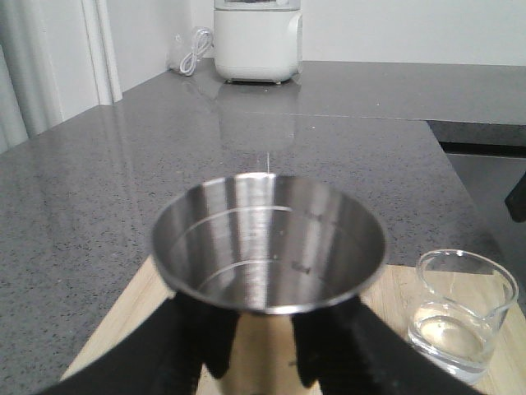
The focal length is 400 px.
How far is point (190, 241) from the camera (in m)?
0.105
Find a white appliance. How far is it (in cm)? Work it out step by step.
Location: (256, 37)
Opposite edges: (213, 41), (301, 41)
Size in pixels = 301 − 213 = 88 px
True size ≈ 20.9 cm
Distance = focal length × true size / size in pixels = 400 × 20.9 / 88 = 95.0 cm
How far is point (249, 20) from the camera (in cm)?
90.1
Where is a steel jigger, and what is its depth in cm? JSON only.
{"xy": [270, 247], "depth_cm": 12.2}
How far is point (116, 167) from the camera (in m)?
0.542
